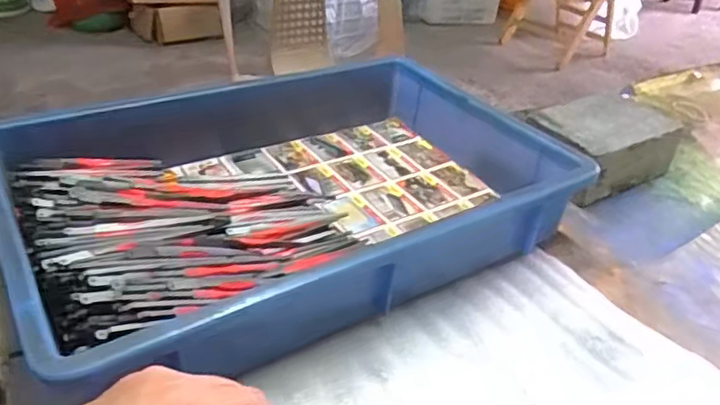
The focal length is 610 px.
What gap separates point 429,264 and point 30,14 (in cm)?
260.5

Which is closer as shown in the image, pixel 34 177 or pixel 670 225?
pixel 34 177

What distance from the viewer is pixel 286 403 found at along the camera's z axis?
1.255 ft

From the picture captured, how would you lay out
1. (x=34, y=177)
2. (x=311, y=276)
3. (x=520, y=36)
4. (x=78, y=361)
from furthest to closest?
1. (x=520, y=36)
2. (x=34, y=177)
3. (x=311, y=276)
4. (x=78, y=361)

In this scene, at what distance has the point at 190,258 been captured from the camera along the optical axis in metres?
0.403

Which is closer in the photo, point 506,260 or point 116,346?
point 116,346

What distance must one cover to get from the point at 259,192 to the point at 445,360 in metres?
0.218

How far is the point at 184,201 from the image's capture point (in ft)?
1.585

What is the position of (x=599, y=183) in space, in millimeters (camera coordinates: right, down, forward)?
(241, -19, 614)

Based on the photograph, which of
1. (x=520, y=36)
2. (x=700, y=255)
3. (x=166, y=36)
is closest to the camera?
(x=700, y=255)

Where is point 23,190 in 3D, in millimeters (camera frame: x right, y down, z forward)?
(-252, -9, 459)

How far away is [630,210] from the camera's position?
611 millimetres

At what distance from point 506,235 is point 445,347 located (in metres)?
0.105

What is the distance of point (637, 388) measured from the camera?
1.364 ft

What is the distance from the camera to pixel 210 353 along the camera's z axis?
35.3 centimetres

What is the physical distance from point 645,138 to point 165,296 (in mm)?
495

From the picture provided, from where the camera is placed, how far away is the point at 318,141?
0.663 metres

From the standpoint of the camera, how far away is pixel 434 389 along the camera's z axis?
1.311ft

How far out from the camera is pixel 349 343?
1.411 ft

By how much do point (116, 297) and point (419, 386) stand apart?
0.197 metres

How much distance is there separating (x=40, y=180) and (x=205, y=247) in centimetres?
16.0

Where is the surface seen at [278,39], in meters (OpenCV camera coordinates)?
(-0.168, -0.339, 1.267)
